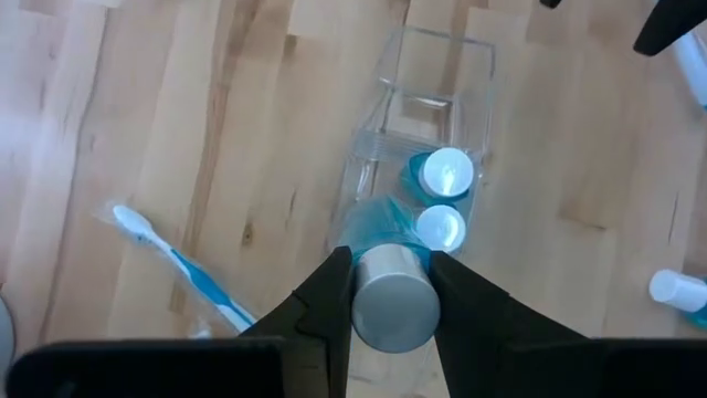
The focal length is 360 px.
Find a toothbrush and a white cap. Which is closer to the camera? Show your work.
Toothbrush: pixel (134, 222), depth ≈ 25.5 cm
White cap: pixel (678, 291), depth ≈ 22.5 cm
Depths: 22.5 < 25.5
Answer: white cap
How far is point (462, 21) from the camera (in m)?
0.263
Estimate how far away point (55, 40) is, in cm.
28.0
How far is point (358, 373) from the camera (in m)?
0.253
